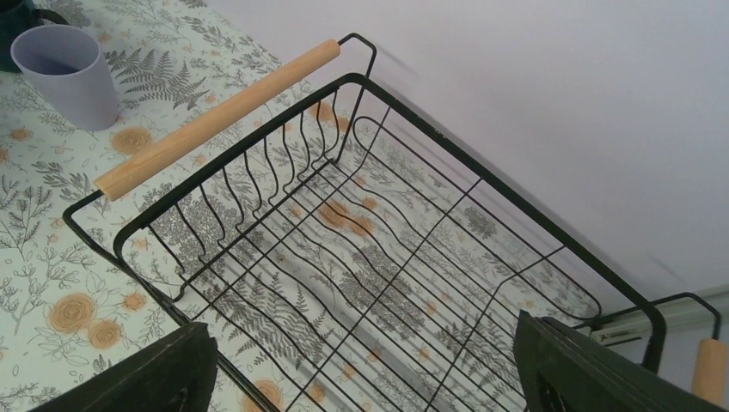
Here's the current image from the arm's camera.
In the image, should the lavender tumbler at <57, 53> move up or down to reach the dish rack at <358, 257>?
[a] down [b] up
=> [a] down
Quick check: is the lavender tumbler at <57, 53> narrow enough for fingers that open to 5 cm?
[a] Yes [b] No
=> [b] No
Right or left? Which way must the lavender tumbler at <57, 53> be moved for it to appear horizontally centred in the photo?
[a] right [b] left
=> [a] right
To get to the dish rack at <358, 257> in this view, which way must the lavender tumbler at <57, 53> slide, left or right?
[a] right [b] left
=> [a] right
